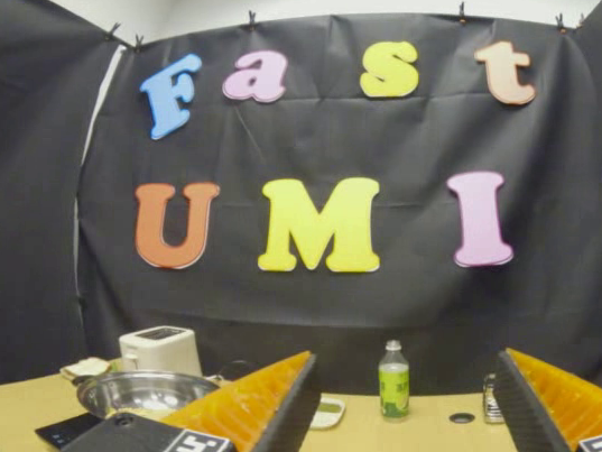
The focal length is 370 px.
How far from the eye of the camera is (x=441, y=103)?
38.13 inches

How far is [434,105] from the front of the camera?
0.977m

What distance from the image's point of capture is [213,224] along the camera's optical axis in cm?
113.4

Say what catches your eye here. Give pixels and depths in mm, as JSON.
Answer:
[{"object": "green bottle", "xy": [392, 394], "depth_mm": 642}, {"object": "pot", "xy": [146, 391], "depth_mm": 525}]

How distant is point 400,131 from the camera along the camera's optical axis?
1.001m

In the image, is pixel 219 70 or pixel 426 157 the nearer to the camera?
pixel 426 157

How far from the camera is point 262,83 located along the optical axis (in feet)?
3.829

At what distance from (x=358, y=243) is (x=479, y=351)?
0.486m

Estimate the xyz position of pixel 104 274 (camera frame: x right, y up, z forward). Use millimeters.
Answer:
(-744, -195, 1182)

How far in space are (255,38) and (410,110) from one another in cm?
71.2

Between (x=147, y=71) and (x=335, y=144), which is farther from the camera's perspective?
(x=147, y=71)

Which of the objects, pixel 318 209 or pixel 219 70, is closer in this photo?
pixel 318 209

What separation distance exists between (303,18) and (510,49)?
2.571 feet

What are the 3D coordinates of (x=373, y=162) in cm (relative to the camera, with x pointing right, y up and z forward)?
(20.6, 21.0, 101.5)

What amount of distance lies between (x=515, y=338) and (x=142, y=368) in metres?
0.968

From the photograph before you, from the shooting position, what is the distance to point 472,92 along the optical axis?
943mm

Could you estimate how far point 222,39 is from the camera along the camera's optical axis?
1243mm

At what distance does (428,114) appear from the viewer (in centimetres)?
98.1
